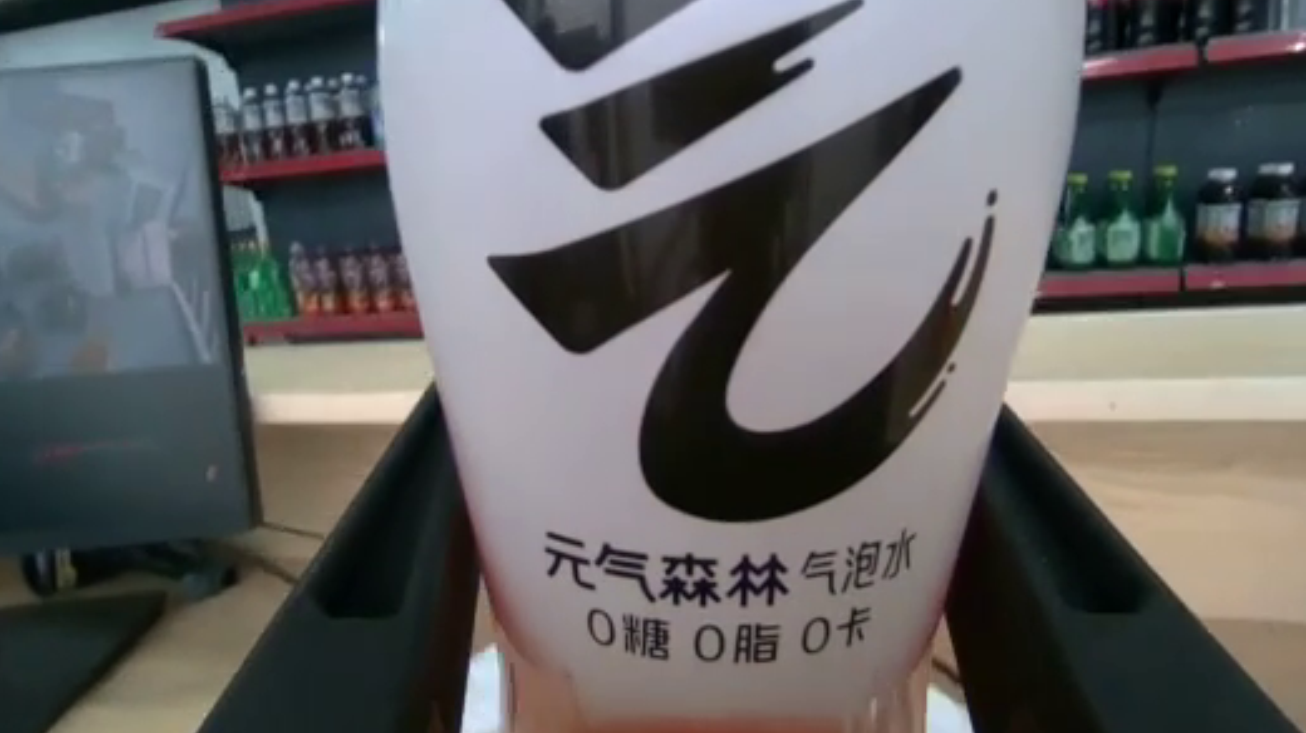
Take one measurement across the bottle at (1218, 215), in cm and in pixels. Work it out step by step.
Actual span ~ 18.3 cm
Edge pixels: (1216, 262), (1221, 170)
Span in pixels = sqrt((1221 - 1216)**2 + (262 - 170)**2) = 92 px
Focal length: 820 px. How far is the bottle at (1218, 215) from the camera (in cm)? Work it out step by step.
Depth = focal length * actual span / span in pixels = 820 * 18.3 / 92 = 163.1 cm
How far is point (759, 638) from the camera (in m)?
0.08
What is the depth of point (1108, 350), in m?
0.40
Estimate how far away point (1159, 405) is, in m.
0.36
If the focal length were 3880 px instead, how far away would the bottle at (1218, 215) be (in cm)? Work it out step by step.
Depth = focal length * actual span / span in pixels = 3880 * 18.3 / 92 = 771.8 cm
